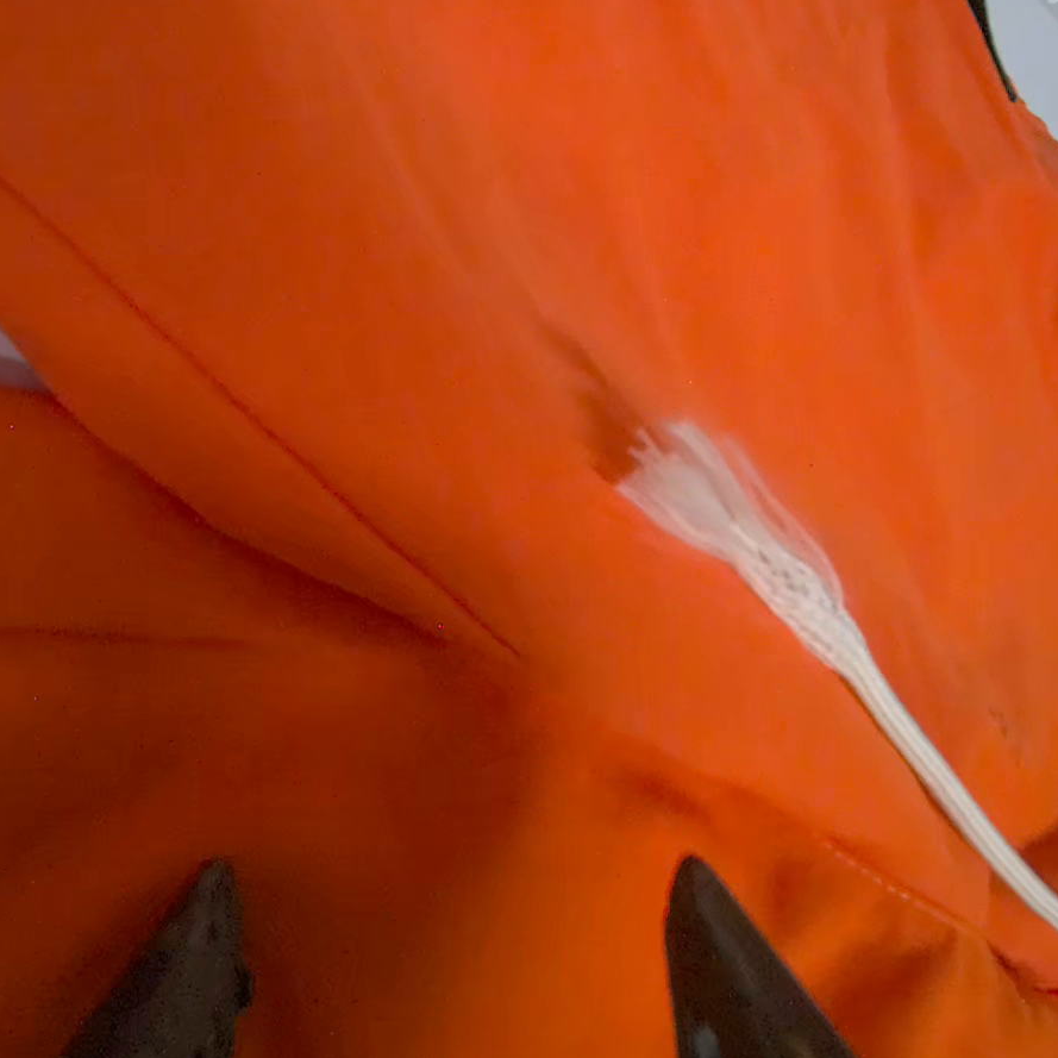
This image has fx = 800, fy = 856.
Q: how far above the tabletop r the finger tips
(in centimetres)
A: 1.7
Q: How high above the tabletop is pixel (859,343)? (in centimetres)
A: 0.0
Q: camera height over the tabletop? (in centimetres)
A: 10.7
